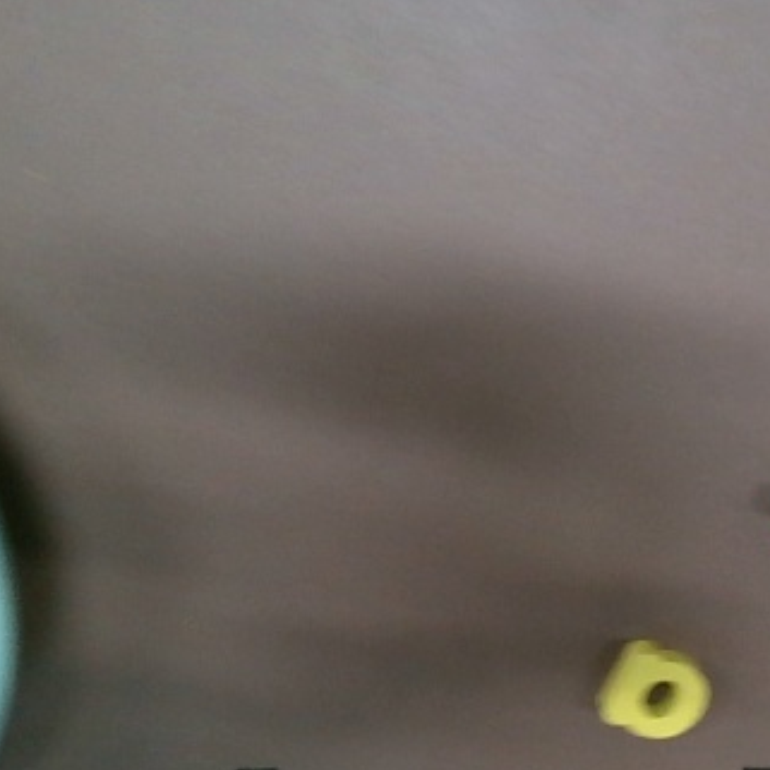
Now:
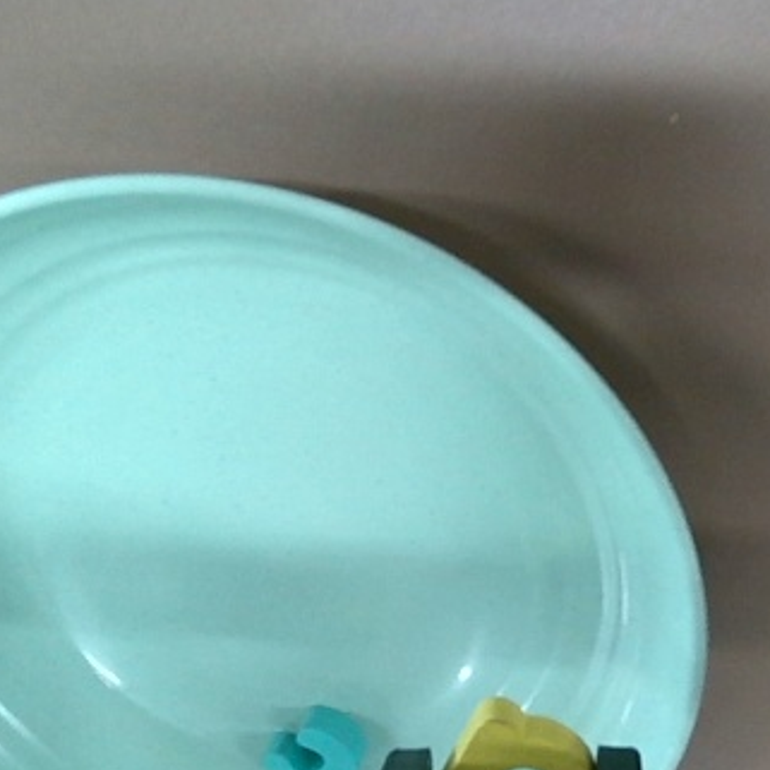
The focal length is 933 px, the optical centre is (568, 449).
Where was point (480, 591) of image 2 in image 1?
out of view
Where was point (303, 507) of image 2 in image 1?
out of view
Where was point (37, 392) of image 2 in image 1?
out of view
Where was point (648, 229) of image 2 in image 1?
[16, 269]
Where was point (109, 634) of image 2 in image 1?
out of view
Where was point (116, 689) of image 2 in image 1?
out of view
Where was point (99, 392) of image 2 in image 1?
out of view
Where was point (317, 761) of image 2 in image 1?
out of view
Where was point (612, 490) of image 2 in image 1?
out of view
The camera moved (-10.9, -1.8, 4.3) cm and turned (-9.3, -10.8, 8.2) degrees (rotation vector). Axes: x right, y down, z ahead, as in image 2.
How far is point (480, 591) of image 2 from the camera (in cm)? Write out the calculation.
In image 1: out of view, so can't triangulate
Depth ≈ 21.6 cm
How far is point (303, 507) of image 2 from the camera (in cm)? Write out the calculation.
In image 1: out of view, so can't triangulate
Depth ≈ 20.9 cm
